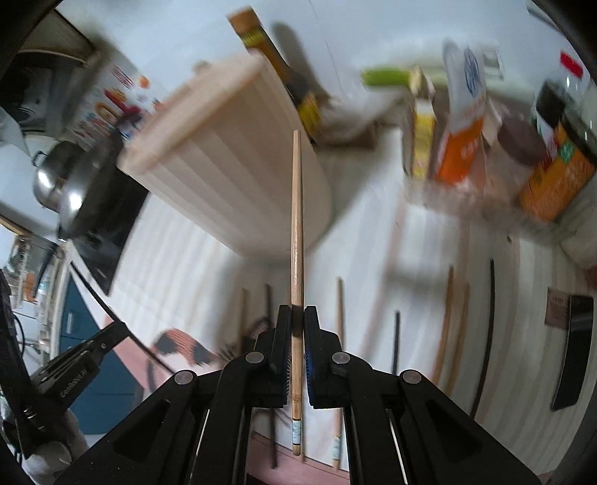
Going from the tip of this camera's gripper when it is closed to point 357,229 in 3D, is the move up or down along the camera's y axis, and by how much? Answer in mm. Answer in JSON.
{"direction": "up", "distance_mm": 65}

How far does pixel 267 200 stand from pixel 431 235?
19.5 centimetres

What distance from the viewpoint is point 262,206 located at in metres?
0.20

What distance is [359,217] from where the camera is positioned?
0.28 meters

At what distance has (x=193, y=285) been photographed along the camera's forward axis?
332mm

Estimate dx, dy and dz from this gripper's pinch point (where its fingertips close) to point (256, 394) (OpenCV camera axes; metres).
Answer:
(-0.016, 0.011, -0.065)

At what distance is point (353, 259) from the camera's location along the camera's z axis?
268 millimetres

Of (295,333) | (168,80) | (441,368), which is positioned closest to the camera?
(295,333)

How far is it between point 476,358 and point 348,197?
262 mm

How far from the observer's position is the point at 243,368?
0.07 metres

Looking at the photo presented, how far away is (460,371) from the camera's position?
181 millimetres

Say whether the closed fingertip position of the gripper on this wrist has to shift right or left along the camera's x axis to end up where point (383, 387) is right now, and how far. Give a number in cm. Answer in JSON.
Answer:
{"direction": "right", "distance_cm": 2.7}

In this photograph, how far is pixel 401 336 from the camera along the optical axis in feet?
0.72

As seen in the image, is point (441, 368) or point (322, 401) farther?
point (441, 368)

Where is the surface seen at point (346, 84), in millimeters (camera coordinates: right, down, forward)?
(65, -242, 258)

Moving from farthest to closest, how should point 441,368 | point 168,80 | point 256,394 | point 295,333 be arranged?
1. point 168,80
2. point 441,368
3. point 295,333
4. point 256,394

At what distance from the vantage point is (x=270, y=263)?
30.1cm

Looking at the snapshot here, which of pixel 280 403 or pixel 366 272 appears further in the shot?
pixel 366 272

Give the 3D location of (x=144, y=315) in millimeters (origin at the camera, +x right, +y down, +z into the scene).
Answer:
(-303, 122, 351)

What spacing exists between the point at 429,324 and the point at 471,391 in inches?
4.09

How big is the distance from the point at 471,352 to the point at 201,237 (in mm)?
425

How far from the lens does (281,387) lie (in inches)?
2.68

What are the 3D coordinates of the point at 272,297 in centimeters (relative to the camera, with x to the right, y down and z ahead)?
(-3.7, 5.7, 28.3)

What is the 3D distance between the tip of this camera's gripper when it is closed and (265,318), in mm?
161

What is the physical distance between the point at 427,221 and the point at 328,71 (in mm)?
247

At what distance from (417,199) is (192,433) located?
296 millimetres

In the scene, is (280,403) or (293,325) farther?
(293,325)
